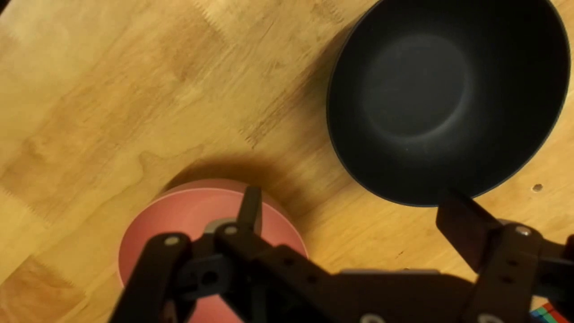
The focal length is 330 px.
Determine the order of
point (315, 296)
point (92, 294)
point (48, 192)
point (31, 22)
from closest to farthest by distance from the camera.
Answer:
point (315, 296), point (31, 22), point (48, 192), point (92, 294)

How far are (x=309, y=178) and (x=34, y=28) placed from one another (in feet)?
0.897

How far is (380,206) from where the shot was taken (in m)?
0.346

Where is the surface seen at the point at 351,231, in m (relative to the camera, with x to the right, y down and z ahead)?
(0.069, 0.075, 0.357)

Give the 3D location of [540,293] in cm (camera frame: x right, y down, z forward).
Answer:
(8.6, 4.4, 11.2)

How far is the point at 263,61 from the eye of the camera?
0.952ft

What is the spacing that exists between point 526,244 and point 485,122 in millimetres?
202

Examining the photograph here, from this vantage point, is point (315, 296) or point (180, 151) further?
point (180, 151)

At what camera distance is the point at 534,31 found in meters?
0.229

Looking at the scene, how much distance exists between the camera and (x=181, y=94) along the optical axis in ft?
0.982

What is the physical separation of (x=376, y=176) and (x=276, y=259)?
0.202m

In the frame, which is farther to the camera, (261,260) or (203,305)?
(203,305)

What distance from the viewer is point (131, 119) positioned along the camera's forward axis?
0.307 metres

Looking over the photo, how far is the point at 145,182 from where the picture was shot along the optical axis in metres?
0.331

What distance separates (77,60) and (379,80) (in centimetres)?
26.4

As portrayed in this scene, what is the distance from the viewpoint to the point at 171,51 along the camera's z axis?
286mm

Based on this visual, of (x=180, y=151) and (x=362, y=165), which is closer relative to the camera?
(x=362, y=165)

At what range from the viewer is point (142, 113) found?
30.5cm

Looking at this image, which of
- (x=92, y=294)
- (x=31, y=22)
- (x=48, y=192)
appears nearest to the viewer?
(x=31, y=22)

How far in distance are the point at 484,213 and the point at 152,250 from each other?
0.122 m

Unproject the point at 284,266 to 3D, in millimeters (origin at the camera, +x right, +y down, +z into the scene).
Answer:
(-1, 28, 89)

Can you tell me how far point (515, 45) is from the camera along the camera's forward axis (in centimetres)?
24.6

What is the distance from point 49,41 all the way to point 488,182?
0.382m
